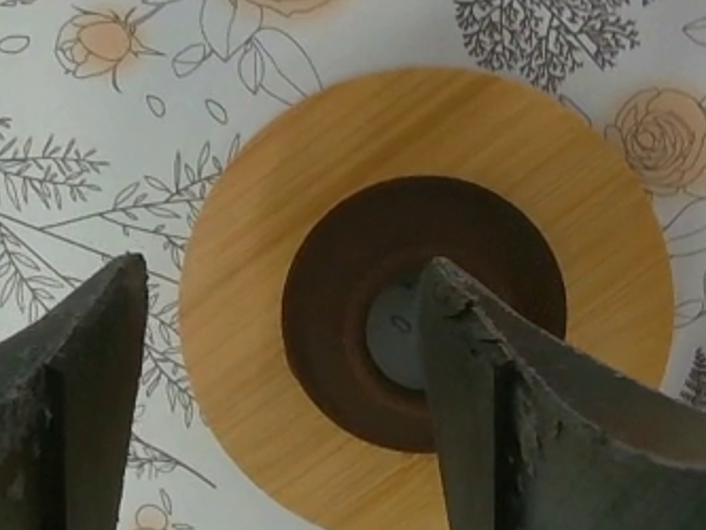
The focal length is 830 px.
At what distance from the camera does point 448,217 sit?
0.197m

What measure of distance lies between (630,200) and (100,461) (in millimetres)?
140

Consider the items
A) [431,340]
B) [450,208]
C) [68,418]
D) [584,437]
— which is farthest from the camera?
[450,208]

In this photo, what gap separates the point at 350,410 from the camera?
0.678ft

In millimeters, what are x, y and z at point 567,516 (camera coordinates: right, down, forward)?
(19, 22, 76)

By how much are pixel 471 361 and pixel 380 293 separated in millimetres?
85

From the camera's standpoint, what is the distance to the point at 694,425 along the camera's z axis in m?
0.081

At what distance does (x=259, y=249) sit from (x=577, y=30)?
95 millimetres

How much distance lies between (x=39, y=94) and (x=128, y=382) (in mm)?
104

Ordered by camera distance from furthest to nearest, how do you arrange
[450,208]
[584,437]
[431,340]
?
[450,208], [431,340], [584,437]

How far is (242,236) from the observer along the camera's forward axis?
0.201m

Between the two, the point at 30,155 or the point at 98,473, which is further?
the point at 30,155

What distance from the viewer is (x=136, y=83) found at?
0.670 feet

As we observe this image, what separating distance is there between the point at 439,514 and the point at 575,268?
0.070 meters

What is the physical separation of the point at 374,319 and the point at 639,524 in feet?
0.444

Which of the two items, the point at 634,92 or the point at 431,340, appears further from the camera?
the point at 634,92

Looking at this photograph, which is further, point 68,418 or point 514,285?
point 514,285

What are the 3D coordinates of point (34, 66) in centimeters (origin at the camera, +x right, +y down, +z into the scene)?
(-8.1, -5.0, 20.2)

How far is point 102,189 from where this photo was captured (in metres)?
0.209

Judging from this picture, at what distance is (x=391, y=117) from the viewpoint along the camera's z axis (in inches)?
7.73

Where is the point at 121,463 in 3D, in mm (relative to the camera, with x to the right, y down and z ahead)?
(-36, 30, 129)

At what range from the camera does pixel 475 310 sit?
11.6 centimetres

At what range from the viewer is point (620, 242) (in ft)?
0.667
